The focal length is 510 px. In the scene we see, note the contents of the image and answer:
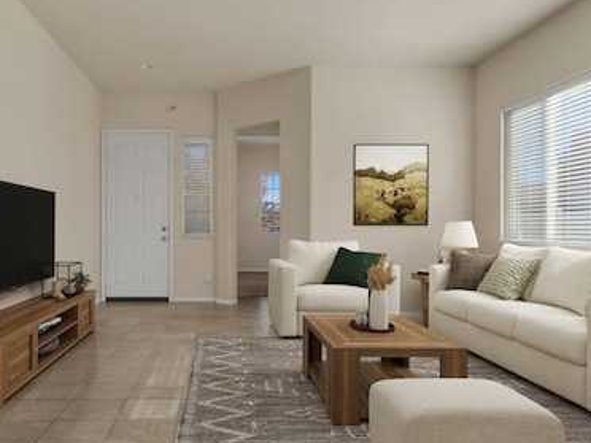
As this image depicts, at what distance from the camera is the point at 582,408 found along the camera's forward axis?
3150 millimetres

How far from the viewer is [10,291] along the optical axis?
3632mm

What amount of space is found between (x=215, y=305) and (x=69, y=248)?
218 centimetres

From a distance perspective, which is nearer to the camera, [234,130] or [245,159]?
[234,130]

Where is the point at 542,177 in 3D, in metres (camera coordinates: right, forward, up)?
(2.26, 5.22, 0.41)

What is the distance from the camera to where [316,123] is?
599 cm

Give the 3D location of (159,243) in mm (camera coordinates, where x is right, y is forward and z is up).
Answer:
(-1898, 6892, -310)

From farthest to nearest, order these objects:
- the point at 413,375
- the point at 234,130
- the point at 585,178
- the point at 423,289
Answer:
the point at 234,130
the point at 423,289
the point at 585,178
the point at 413,375

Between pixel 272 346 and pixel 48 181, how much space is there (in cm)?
261

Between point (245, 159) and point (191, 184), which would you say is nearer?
point (191, 184)

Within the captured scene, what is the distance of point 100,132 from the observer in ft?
22.1

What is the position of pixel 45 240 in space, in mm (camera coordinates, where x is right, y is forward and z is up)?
(-2201, 4215, -168)

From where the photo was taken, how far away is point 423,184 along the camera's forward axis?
6.20 meters

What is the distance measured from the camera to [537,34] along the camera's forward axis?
513 cm

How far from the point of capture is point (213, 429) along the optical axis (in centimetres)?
254

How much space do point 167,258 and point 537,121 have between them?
4579 millimetres

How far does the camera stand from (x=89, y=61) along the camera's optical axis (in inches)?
215

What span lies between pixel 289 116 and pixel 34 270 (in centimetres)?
353

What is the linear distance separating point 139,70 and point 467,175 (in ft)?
13.2

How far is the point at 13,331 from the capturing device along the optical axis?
284 cm

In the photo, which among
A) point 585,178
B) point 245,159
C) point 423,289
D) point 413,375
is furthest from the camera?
point 245,159

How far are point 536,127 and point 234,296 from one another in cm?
397

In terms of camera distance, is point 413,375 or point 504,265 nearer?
point 413,375
